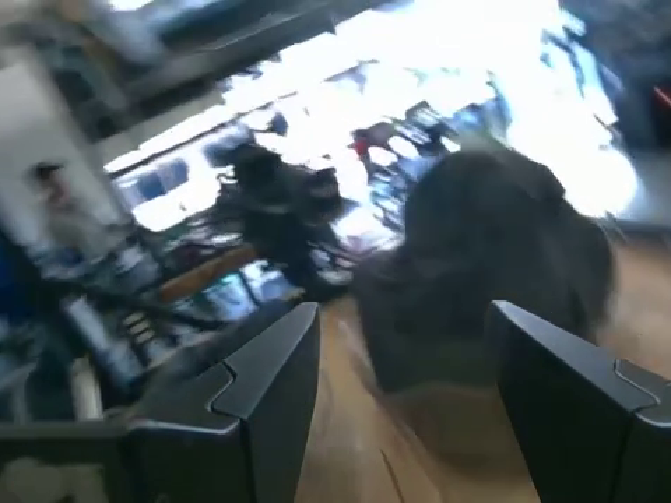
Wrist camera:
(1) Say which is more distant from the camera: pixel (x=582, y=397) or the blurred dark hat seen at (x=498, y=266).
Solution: the blurred dark hat seen at (x=498, y=266)
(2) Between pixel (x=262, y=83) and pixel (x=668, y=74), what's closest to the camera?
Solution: pixel (x=668, y=74)
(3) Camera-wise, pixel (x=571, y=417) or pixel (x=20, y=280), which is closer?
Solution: pixel (x=571, y=417)
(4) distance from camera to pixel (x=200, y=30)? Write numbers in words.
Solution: three hundred thirty-one centimetres
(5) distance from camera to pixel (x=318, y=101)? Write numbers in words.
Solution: three hundred forty-seven centimetres
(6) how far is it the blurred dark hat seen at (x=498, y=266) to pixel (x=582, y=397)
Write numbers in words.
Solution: twenty-three centimetres
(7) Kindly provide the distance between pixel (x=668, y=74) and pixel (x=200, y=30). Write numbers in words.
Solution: three hundred nineteen centimetres
